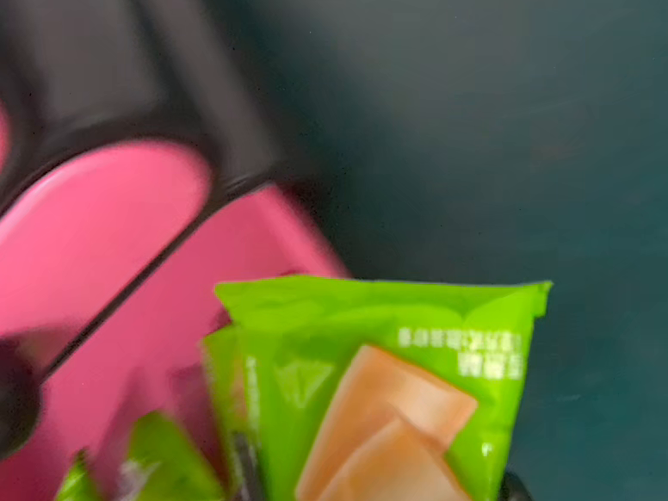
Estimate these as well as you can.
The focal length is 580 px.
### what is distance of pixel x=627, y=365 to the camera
It's 17.6 cm away.

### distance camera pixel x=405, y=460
It's roughly 7.9 cm from the lens.

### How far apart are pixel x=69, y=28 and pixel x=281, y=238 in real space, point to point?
Best guess: 8.1 cm.

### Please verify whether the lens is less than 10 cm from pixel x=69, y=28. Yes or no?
no

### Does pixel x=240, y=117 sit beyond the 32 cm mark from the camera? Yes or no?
no

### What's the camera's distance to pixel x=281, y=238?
I'd estimate 19.0 cm.

